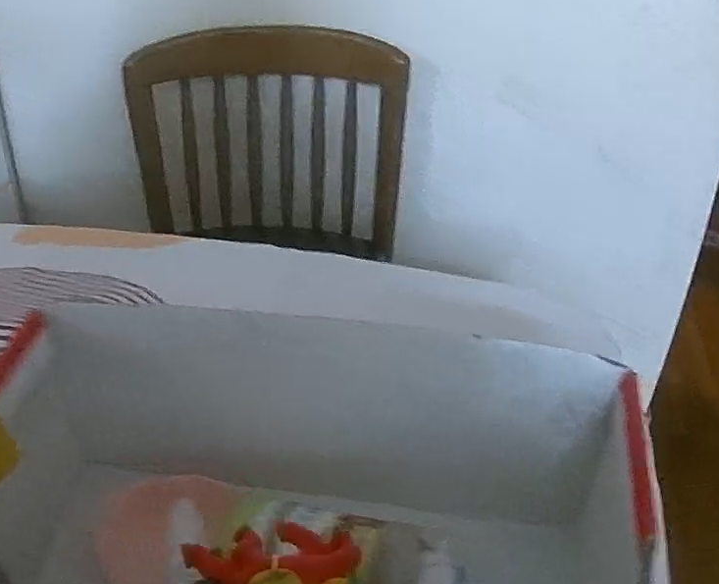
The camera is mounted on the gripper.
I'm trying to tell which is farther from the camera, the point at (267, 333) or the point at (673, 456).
point at (673, 456)

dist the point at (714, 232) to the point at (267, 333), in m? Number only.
2.25

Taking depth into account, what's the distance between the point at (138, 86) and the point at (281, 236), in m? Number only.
0.35

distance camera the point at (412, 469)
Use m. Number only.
0.35

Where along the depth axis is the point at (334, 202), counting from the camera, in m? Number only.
1.25

